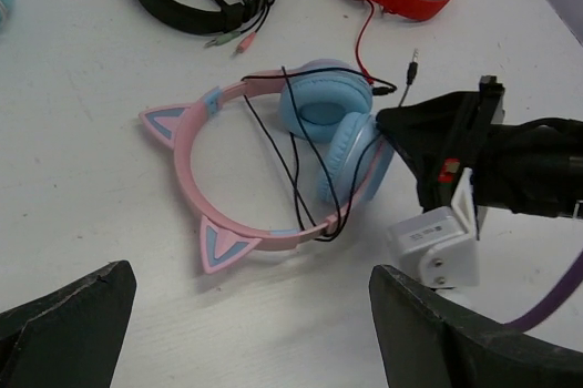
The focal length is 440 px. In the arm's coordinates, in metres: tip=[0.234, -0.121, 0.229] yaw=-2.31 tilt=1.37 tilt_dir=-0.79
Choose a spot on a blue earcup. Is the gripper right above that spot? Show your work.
Blue earcup: at (326, 95)
Where the gripper would land: (187, 371)
Error right in the image ≈ 0.099 m
Error up in the image ≈ 0.236 m
Image right, in the arm's axes = (cos(yaw), sin(yaw)) = (cos(-2.31), sin(-2.31)) = (-0.674, -0.739)
Image up, in the arm's axes = (-sin(yaw), cos(yaw)) = (0.739, -0.674)
Move = error right · image right + error up · image up = 0.099 · (-0.674, -0.739) + 0.236 · (0.739, -0.674) = (0.108, -0.232) m
Goal = tip + move = (0.234, -0.121) + (0.108, -0.232) = (0.342, -0.353) m
Distance to move = √(0.108² + (-0.232)²) = 0.256 m
Lined up (within 0.02 m)? 0.256 ≥ 0.02, so no
